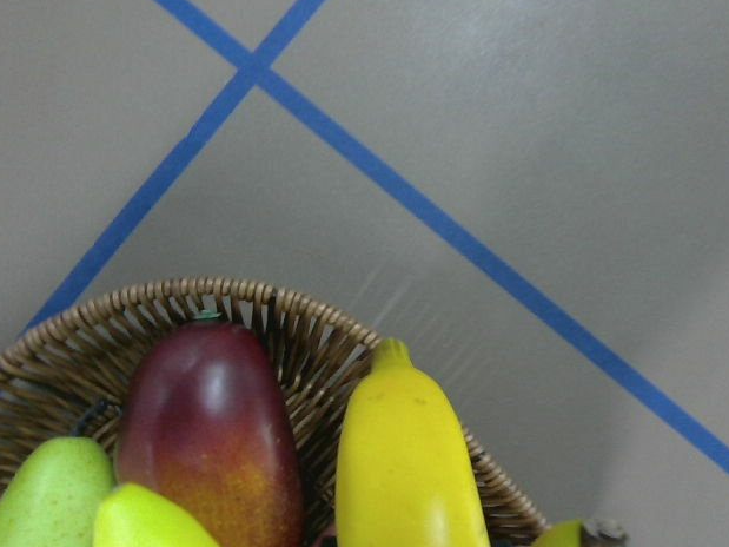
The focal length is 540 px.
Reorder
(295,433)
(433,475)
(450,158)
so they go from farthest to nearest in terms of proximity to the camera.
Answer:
(450,158)
(295,433)
(433,475)

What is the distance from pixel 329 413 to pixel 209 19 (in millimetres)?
194

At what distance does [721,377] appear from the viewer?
0.272 metres

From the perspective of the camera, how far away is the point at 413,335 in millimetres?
266

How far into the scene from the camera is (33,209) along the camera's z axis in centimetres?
25.7

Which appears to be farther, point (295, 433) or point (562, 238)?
point (562, 238)

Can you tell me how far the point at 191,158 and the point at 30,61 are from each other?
88 millimetres

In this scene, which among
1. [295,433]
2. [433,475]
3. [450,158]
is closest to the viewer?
[433,475]

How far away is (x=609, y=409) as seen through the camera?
0.886 ft

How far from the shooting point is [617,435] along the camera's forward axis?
270 mm

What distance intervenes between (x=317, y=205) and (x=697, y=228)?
0.625 ft

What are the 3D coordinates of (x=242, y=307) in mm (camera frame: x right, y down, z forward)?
(-53, 14, 234)

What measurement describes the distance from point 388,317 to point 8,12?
0.231 m

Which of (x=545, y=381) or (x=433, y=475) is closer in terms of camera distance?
(x=433, y=475)

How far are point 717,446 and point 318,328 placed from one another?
21.2 cm

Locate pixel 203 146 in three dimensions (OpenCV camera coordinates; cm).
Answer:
(-7.7, -6.1, 26.0)

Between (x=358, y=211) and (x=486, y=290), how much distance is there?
74mm

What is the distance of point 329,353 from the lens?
0.761 ft

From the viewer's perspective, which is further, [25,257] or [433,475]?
[25,257]

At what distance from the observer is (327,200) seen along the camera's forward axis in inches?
10.36

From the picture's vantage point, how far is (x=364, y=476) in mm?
134

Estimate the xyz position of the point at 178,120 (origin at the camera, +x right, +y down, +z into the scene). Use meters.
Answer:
(-0.089, -0.073, 0.260)

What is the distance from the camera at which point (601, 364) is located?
26.9 cm
